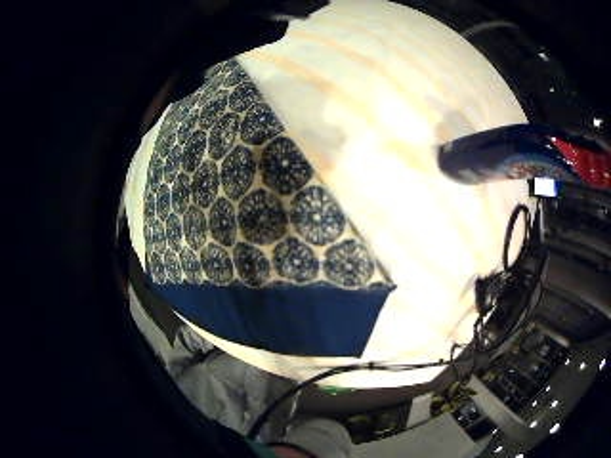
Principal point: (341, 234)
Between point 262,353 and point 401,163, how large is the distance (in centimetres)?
27.4

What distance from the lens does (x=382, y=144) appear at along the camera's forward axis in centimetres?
11.4

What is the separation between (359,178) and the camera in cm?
11.7

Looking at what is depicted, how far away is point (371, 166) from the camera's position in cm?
11.7

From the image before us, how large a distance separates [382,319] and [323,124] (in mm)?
209

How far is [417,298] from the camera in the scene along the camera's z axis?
15.0 cm

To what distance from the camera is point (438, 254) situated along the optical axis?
0.143m

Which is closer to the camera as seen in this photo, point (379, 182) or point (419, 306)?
point (379, 182)

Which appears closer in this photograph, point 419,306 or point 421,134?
point 421,134

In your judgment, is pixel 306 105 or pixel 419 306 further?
pixel 419 306

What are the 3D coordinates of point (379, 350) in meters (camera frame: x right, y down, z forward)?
(0.051, 0.160, 0.159)

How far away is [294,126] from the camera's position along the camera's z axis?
10.2 cm

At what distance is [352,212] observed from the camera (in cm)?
12.2

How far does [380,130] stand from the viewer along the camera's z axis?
11.1cm

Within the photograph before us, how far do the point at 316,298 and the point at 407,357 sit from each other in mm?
205

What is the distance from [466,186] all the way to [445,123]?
0.080 m

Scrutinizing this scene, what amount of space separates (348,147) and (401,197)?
0.065 m

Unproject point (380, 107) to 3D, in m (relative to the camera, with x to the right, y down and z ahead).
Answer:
(0.038, -0.122, 0.106)

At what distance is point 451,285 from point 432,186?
134mm

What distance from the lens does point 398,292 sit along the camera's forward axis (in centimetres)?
14.4

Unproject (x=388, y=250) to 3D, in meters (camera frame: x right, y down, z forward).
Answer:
(0.044, 0.016, 0.133)
